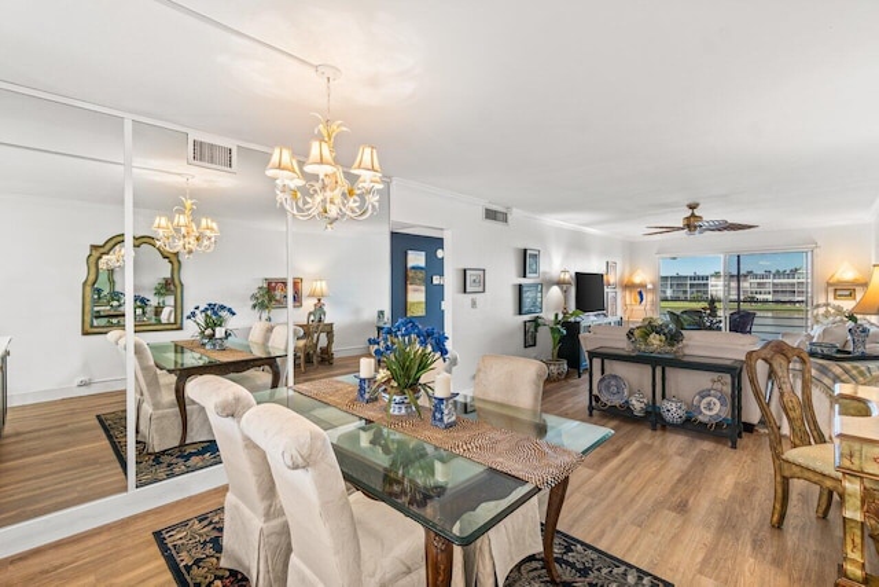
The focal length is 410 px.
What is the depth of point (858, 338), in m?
3.29
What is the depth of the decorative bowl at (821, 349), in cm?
340.0
